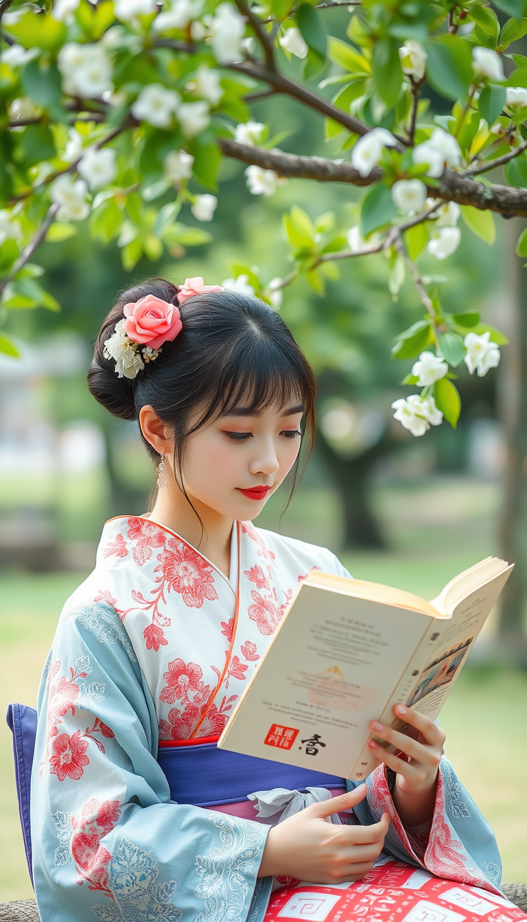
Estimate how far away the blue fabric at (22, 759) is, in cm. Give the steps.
Edge pixels: (31, 707), (31, 885)
Physical size ≈ 19.2 cm
Size in pixels = 885 − 707 = 178 px
Focal length ≈ 2600 px
Distance from the camera = focal length × physical size ÷ size in pixels = 2600 × 19.2 ÷ 178 = 280.4 cm
